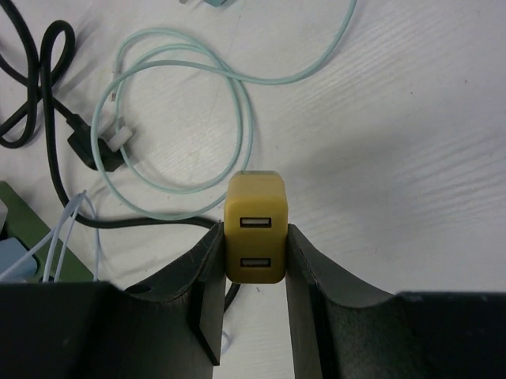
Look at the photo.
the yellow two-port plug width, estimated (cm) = 2.5
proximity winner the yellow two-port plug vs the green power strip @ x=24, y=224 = yellow two-port plug
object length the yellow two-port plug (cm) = 4.9
